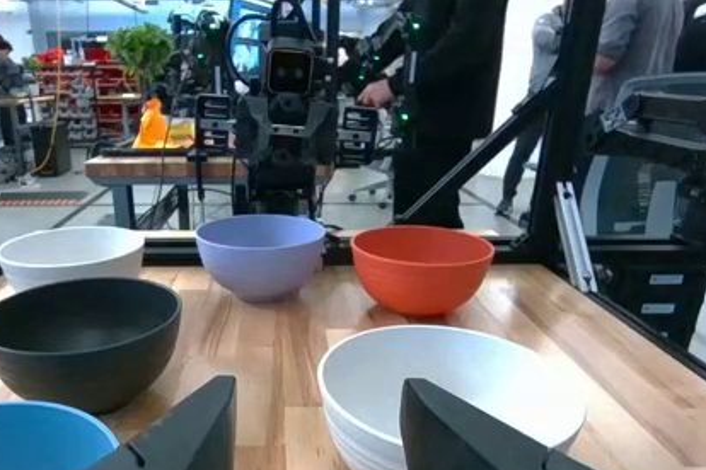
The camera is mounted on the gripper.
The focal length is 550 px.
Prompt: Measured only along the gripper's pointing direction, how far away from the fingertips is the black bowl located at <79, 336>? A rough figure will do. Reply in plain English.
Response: The remaining forward travel before the fingers are even with the black bowl located at <79, 336> is 34cm.

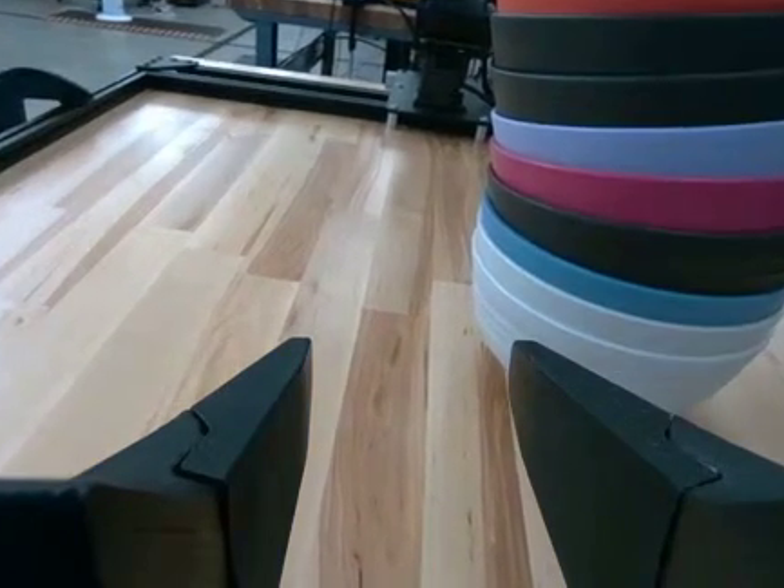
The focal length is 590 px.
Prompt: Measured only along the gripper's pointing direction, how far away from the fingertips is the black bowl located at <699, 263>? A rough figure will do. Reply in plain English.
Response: The remaining forward travel before the fingers are even with the black bowl located at <699, 263> is 11cm.

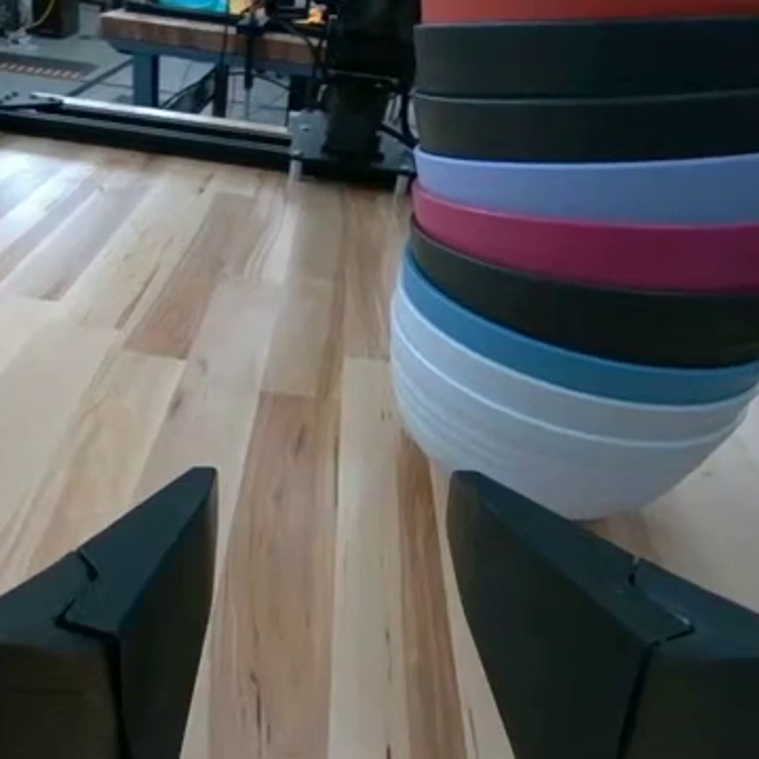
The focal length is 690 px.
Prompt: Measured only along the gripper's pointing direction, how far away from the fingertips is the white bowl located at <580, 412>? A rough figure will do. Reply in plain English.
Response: The remaining forward travel before the fingers are even with the white bowl located at <580, 412> is 11cm.

